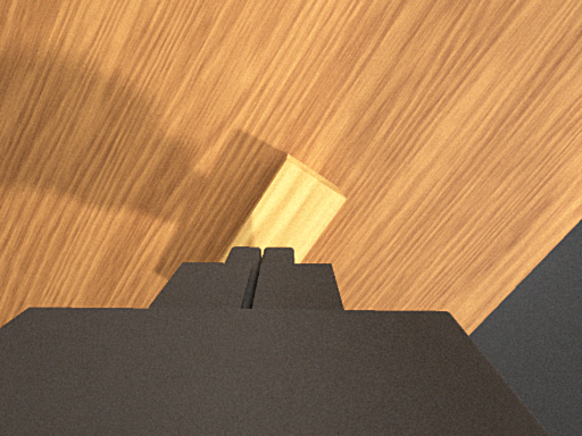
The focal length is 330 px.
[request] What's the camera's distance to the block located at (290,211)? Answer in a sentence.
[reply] The camera sees the block located at (290,211) at a depth of 5.3 inches.
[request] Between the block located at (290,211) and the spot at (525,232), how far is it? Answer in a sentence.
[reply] Measured in 3D, the distance from the spot at (525,232) to the block located at (290,211) is 4.7 inches.
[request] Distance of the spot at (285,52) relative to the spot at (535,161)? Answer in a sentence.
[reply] The estimated distance from the spot at (285,52) to the spot at (535,161) is 4.9 inches.
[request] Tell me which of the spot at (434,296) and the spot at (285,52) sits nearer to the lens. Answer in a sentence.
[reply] Between the spot at (434,296) and the spot at (285,52), the one that comes first in depth is the spot at (285,52).
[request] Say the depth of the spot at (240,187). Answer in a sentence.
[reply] Along the camera's viewing axis, the spot at (240,187) is 6.2 inches out.
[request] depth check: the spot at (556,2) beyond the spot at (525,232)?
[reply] no
